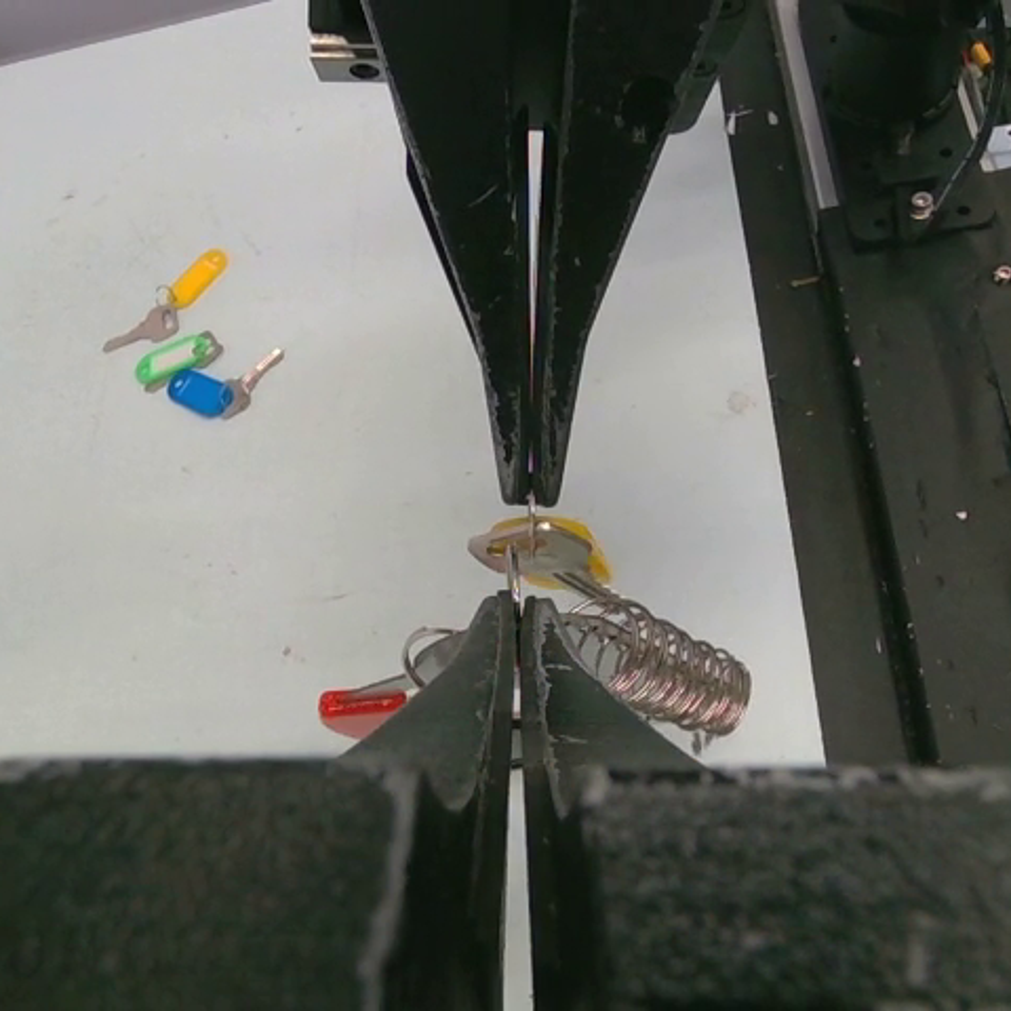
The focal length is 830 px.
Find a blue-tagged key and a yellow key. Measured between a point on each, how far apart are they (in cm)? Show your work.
Blue-tagged key: pixel (194, 390), depth: about 48.6 cm
Yellow key: pixel (209, 264), depth: about 53.3 cm
Gap in the image plane: about 9.0 cm
Depth gap = 53.3 - 48.6 = 4.7 cm
Distance = sqrt(gap in the image plane^2 + depth gap^2) = sqrt(9.0^2 + 4.7^2) = 10.2 cm
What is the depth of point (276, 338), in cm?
49.8
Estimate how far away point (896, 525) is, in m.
0.367
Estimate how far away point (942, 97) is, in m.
0.427
